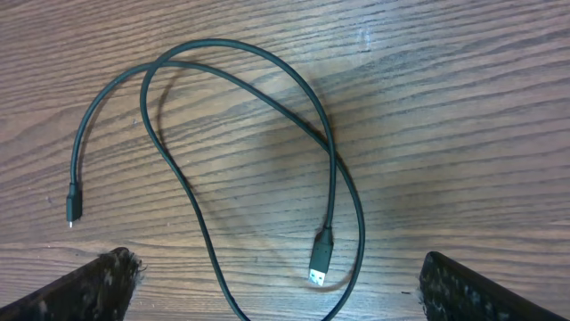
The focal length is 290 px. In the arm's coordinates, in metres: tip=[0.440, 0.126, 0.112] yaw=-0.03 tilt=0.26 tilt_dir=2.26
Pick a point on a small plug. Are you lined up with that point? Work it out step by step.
Small plug: pixel (323, 244)
Going straight down, the gripper lands at: (311, 170)
Offset right in the image ~ 0.011 m
Offset up in the image ~ -0.054 m
Image right, in the arm's axes = (cos(yaw), sin(yaw)) = (cos(-0.03), sin(-0.03)) = (1.000, -0.030)
Image up, in the arm's axes = (-sin(yaw), cos(yaw)) = (0.030, 1.000)
Move = offset right * image right + offset up * image up = 0.011 * (1.000, -0.030) + (-0.054) * (0.030, 1.000) = (0.009, -0.054) m
New position = tip + move = (0.440, 0.126) + (0.009, -0.054) = (0.449, 0.072) m
Length of the move = sqrt(0.009**2 + (-0.054)**2) = 0.055 m
Lined up (within 0.02 m)? 0.055 >= 0.02, so no
